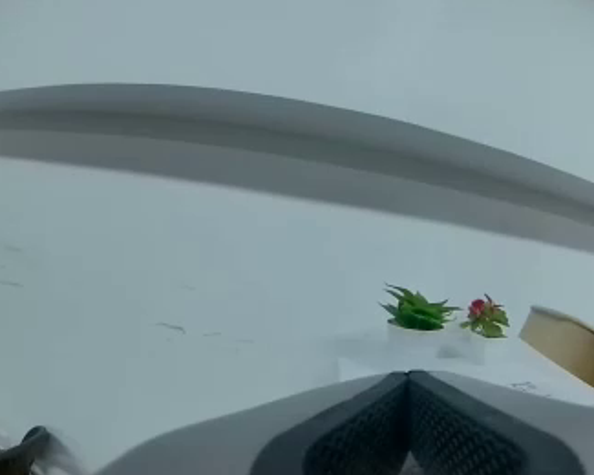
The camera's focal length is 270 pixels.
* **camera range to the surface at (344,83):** 20.4 in.
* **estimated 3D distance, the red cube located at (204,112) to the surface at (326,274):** Not in the image.
